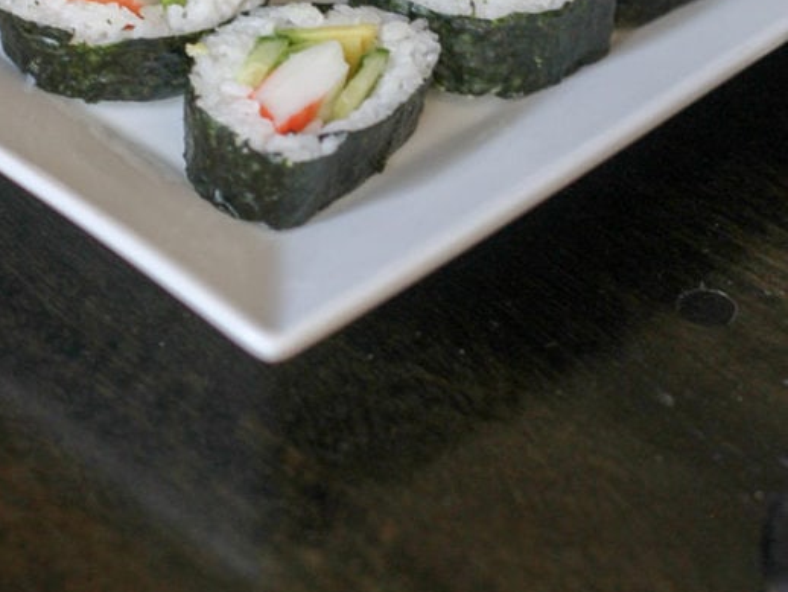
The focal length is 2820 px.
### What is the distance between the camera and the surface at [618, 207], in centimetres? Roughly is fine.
about 45 centimetres

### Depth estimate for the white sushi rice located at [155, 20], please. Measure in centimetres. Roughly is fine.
about 46 centimetres

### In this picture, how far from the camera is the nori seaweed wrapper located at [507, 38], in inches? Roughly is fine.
about 18 inches

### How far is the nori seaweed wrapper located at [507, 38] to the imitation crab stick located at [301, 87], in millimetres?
about 39 millimetres

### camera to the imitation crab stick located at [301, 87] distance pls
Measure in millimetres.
about 443 millimetres

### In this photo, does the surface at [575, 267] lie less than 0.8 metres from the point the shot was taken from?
yes

